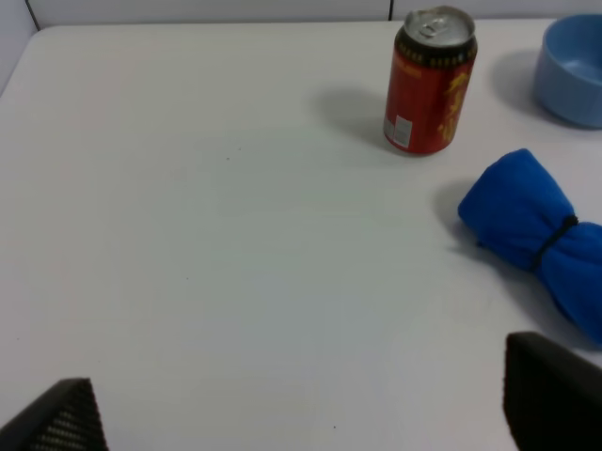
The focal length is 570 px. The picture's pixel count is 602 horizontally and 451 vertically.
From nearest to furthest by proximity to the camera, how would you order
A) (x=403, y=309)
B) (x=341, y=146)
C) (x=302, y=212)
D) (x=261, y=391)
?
(x=261, y=391) < (x=403, y=309) < (x=302, y=212) < (x=341, y=146)

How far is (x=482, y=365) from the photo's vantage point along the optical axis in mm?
386

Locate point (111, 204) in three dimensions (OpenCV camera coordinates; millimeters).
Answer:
(-155, -14, 474)

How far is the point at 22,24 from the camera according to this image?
24.07 inches

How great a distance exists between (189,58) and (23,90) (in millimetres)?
166

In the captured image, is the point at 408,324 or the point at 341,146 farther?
the point at 341,146

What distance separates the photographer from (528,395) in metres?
0.105

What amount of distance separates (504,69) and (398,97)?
19.1cm

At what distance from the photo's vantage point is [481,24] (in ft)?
2.172

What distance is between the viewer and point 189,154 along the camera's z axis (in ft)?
1.686

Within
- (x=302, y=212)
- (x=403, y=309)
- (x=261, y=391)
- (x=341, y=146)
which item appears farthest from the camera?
(x=341, y=146)

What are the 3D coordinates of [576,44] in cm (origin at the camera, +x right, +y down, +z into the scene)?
(27.7, -17.8, 57.9)

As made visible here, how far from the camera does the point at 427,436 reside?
0.354 metres

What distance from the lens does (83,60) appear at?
0.602 metres

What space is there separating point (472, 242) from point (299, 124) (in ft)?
0.646

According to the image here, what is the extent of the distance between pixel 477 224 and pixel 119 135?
0.324 meters

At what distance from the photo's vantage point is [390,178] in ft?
1.640

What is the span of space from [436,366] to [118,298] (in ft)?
0.748

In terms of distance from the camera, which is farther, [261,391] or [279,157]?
[279,157]

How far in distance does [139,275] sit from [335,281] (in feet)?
0.479

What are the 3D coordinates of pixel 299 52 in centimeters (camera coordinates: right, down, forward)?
(0.0, -18.4, 62.1)

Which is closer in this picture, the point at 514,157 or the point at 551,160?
the point at 514,157

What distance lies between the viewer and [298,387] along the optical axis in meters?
0.373
